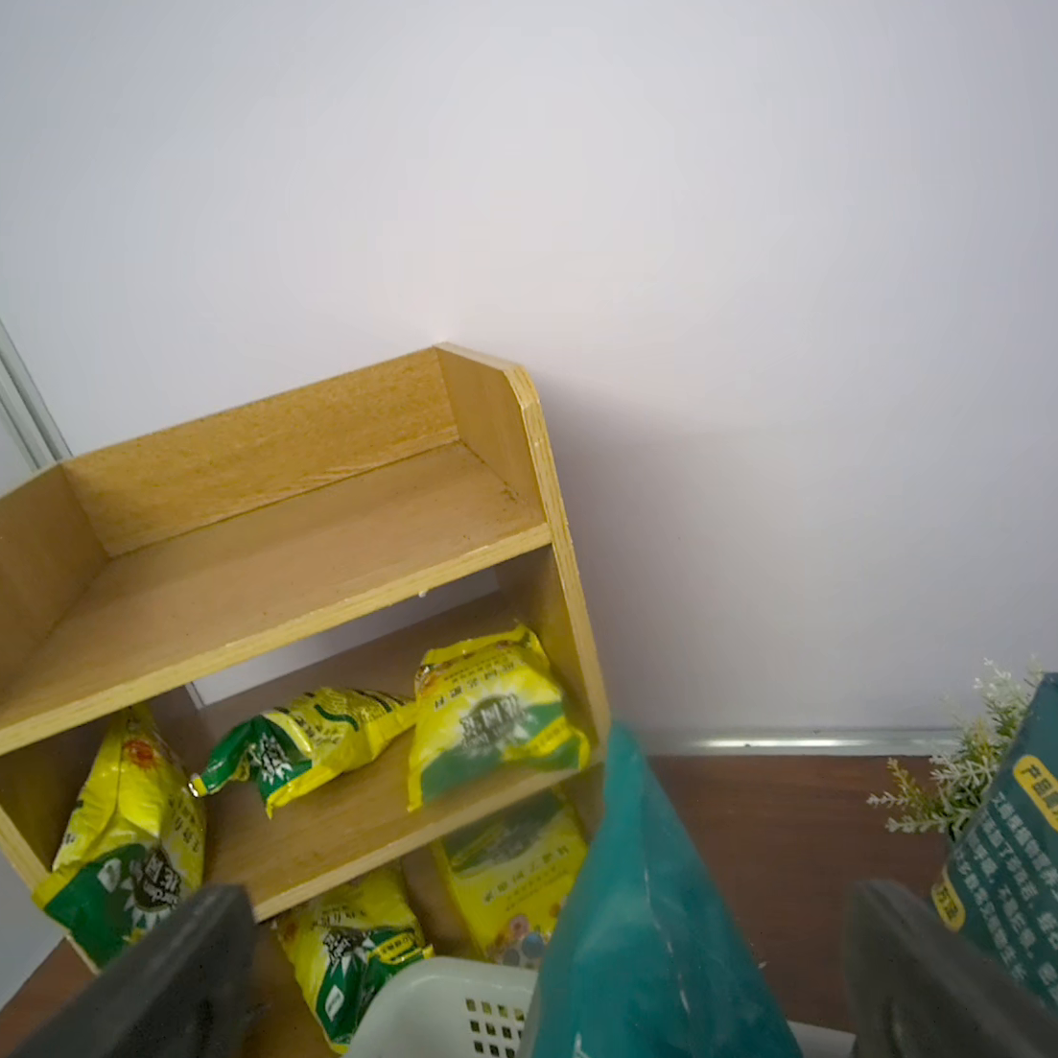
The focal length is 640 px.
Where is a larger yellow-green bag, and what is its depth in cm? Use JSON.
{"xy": [486, 692], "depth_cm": 44.0}
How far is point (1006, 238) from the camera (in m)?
0.429
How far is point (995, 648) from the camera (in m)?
0.534
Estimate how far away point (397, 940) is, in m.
0.486
